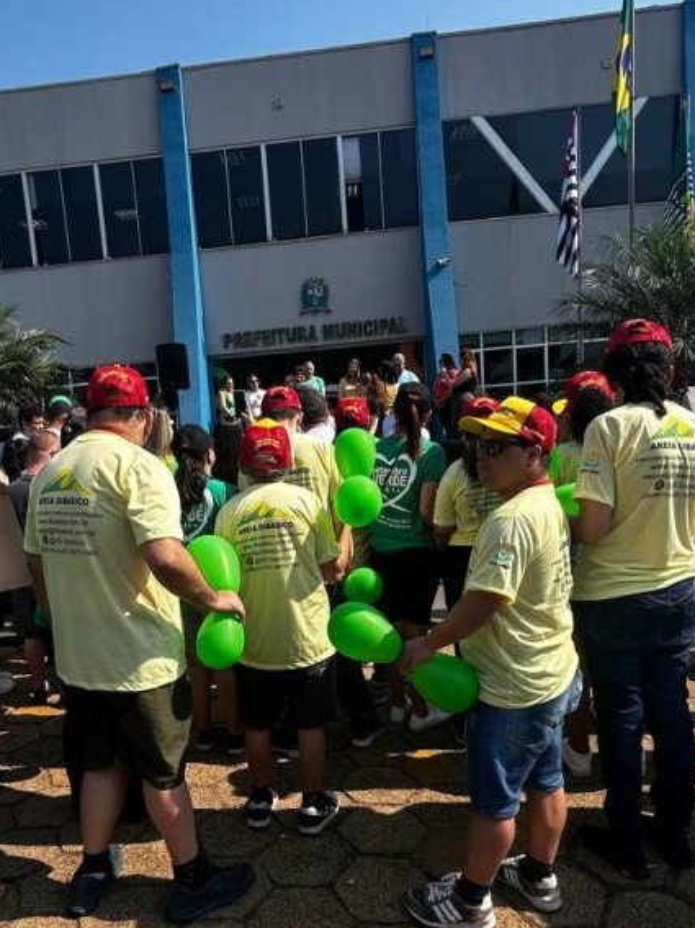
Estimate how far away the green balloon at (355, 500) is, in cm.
354.9
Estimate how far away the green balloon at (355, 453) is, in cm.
391.2
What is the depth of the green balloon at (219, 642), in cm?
302.3
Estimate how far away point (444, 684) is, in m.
2.78
